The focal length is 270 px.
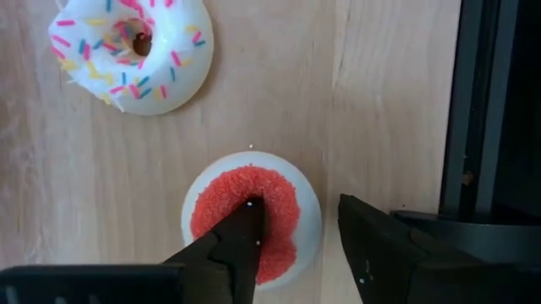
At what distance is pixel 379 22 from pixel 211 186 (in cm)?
8.1

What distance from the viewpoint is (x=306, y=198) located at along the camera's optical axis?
0.310 ft

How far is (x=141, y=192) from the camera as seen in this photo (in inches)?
4.10

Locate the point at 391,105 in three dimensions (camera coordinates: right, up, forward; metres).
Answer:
(0.043, 0.018, 0.098)

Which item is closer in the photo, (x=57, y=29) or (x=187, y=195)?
(x=57, y=29)

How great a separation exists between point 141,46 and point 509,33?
0.13m

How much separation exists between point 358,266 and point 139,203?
0.08m

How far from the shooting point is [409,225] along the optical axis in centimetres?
9.9

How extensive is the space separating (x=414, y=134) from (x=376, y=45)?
0.115 ft

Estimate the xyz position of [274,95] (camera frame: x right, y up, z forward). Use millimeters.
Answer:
(1, 21, 99)

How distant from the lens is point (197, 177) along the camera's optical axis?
0.337ft

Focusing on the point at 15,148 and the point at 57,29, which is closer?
the point at 57,29

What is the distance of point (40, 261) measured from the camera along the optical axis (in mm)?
108

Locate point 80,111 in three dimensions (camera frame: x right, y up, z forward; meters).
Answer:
(-0.071, 0.016, 0.100)

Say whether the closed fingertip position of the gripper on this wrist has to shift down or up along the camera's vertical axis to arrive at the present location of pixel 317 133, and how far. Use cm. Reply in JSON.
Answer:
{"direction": "up", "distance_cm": 2.7}

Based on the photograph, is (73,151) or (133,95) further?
(73,151)

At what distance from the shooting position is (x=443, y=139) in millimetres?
100

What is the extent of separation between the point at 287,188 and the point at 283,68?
4.2 centimetres

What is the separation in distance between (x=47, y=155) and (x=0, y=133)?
1.9cm

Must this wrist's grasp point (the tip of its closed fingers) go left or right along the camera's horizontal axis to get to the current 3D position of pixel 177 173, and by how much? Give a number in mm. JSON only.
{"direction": "left", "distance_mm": 46}

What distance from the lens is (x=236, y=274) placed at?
0.206 ft

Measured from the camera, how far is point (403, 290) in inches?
2.47

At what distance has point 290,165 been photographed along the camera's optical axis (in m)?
0.10

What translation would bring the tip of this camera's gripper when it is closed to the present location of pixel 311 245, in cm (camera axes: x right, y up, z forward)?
(0.4, -1.3, -1.3)

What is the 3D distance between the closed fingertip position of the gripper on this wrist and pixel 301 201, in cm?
1.7
